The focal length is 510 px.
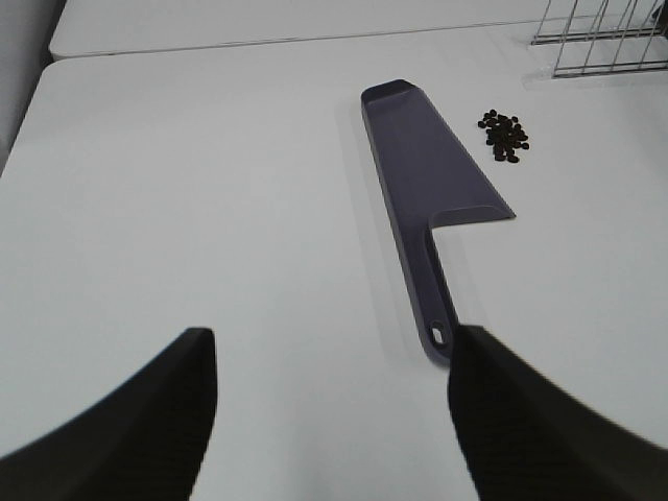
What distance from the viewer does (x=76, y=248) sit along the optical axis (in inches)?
18.59

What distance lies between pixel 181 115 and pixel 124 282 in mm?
234

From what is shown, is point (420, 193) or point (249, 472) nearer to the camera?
point (249, 472)

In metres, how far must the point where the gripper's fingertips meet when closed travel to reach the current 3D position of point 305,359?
0.285

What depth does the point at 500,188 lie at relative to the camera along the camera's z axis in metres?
0.512

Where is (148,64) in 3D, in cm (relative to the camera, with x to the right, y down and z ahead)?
(-23.6, -21.1, 66.9)

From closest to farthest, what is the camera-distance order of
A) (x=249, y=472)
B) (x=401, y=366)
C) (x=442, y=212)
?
(x=249, y=472), (x=401, y=366), (x=442, y=212)

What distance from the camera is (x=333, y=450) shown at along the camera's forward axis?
353 millimetres

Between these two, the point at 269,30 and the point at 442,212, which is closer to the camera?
the point at 442,212

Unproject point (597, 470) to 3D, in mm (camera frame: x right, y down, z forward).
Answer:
(34, 31, 66)

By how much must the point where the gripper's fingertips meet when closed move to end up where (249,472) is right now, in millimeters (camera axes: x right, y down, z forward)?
(-54, 131, 224)

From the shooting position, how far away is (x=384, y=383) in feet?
1.255

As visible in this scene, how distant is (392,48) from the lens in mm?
684

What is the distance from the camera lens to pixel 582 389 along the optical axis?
0.378 metres

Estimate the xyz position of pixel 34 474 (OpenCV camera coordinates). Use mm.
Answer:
(-37, 31, 64)

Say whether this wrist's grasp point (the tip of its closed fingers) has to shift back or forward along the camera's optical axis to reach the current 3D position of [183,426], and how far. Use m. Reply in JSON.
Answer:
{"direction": "back", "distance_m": 0.024}

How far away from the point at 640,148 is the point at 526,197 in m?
0.150

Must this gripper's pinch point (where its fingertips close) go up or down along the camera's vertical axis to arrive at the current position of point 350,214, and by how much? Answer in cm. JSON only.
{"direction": "up", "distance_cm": 4.4}

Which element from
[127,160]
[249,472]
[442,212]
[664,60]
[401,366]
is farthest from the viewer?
[664,60]

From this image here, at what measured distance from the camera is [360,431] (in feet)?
1.182

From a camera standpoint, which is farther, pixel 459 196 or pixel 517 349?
pixel 459 196

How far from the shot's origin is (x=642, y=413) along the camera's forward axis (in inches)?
14.42

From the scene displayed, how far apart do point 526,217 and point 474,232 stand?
0.176ft

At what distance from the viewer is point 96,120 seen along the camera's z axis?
595 millimetres

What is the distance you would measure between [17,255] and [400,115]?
408 mm

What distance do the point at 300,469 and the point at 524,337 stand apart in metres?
0.197

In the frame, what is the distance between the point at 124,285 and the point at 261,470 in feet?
0.652
